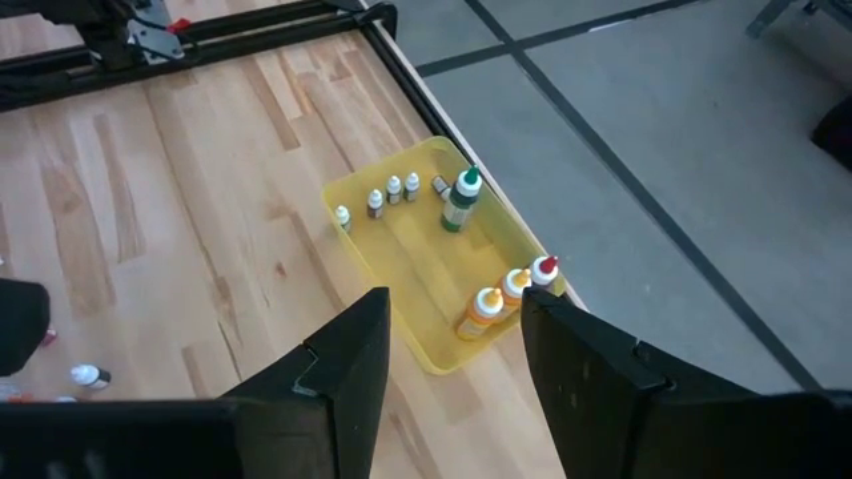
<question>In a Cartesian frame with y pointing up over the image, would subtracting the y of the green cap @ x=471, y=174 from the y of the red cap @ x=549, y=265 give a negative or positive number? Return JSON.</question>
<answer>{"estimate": "negative"}</answer>
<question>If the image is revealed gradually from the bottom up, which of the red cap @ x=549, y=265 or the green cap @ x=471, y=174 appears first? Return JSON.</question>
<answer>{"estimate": "the red cap"}</answer>
